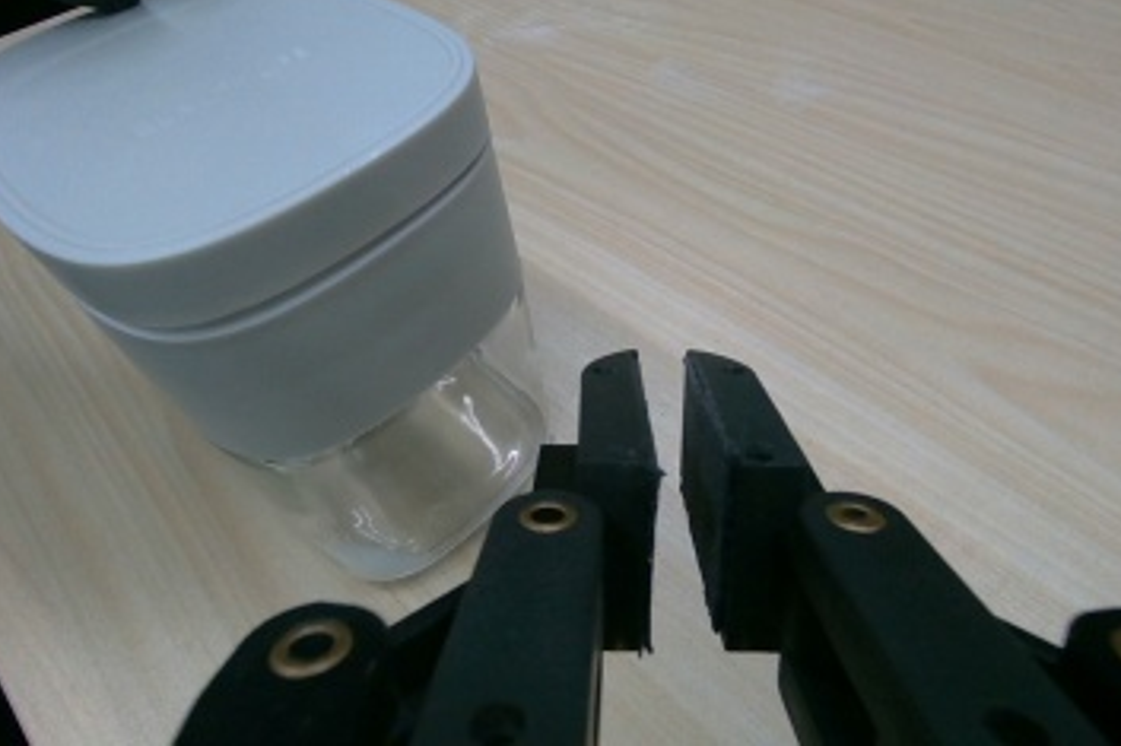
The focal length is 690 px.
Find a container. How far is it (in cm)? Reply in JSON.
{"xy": [223, 144], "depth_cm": 10.1}
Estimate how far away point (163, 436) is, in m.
0.21
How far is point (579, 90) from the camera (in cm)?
31.5
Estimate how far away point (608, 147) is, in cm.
28.8
